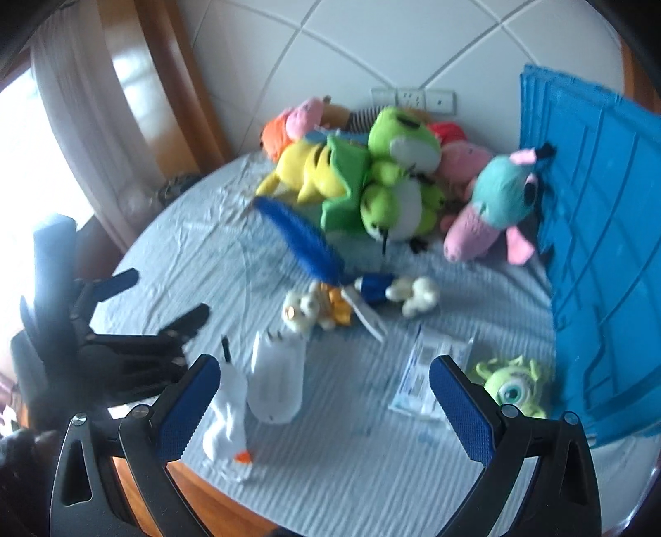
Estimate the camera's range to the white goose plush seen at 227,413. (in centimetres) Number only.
23.6

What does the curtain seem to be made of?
It seems to be made of thin, sheer fabric.

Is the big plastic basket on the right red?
No, the plastic basket on the right is blue.

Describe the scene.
A round table with a light, wrinkled cover holds a pile of colorful plush toys near a tiled wall. Smaller items, including a clear packet and a one-eyed toy, lie closer to the camera. Black gripper fingers with blue pads reach in from the bottom, and another dark gripper is on the left.

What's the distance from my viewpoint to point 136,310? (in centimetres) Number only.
44.6

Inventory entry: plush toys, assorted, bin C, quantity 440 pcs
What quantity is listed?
440 pcs

